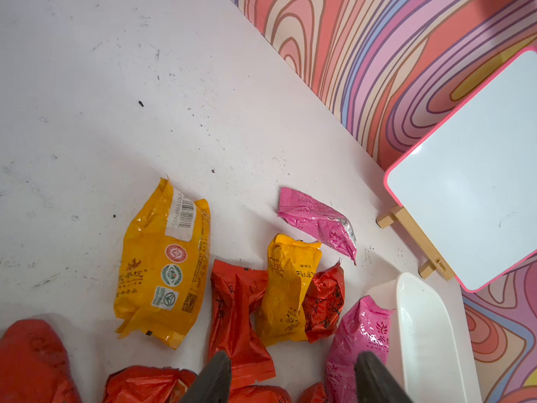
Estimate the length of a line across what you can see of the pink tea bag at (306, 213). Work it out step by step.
Physical size ≈ 11.0 cm
Edge pixels: (279, 197), (355, 242)
Size in pixels = √((355 − 279)² + (242 − 197)²) = 88 px
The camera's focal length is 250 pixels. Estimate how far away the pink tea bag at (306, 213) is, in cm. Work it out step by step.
Depth = focal length × physical size / size in pixels = 250 × 11.0 / 88 = 31.2 cm
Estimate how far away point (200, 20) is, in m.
0.34
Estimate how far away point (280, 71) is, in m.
0.43
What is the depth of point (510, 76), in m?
0.38
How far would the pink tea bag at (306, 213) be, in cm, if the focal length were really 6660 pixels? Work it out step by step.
Depth = focal length × physical size / size in pixels = 6660 × 11.0 / 88 = 832.5 cm
